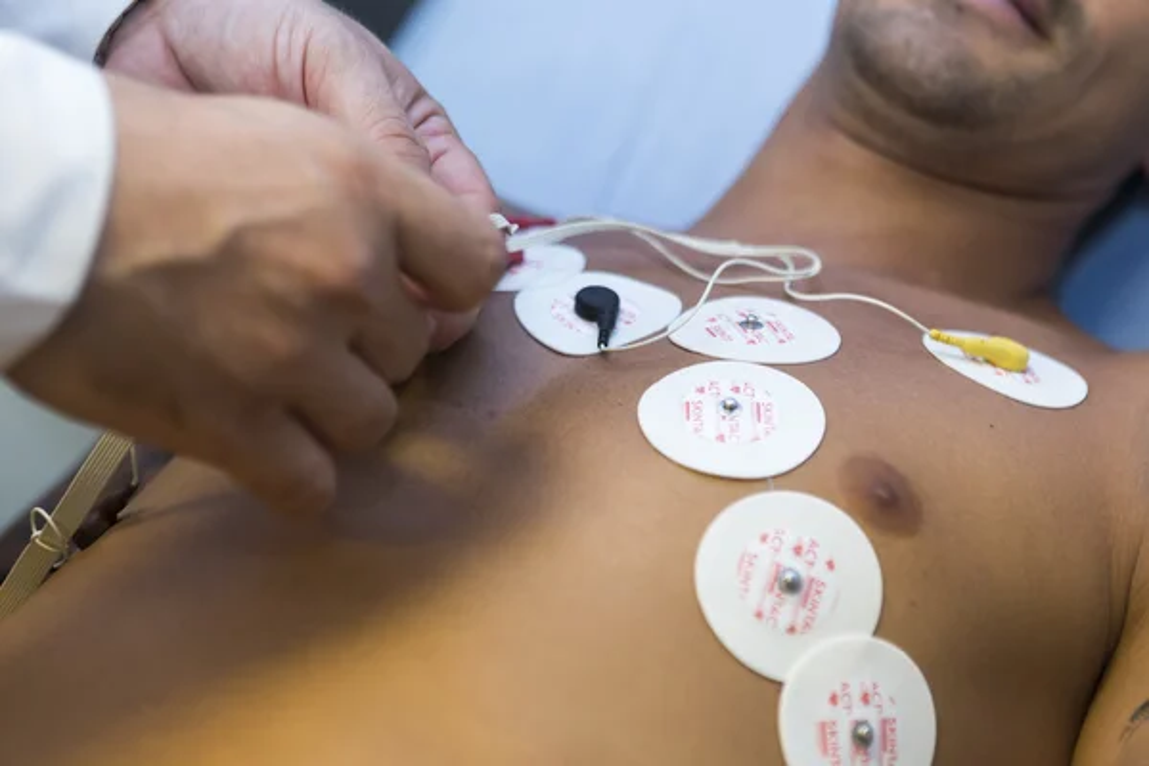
**Question:** Give the depth of the yellow electrode lead clip @ 989,349 relative to the camera.
**Answer:** 0.520 m

**Question:** Distance of pixel 450,560 relative to pixel 188,586?
**Answer:** 0.072 m

**Question:** i need the depth for pixel 179,581
**Answer:** 0.452 m

**Question:** What is the Euclidean distance between the yellow electrode lead clip @ 989,349 and pixel 179,581?
**Answer:** 0.257 m

**Question:** So how far away from us is pixel 188,586 in this picture?
**Answer:** 0.450 m

**Question:** Camera-to-pixel 450,560 range?
**Answer:** 0.452 m

**Question:** Pixel 1082,138 closer than 0.3 m to the lens? Answer yes or no.
**Answer:** no

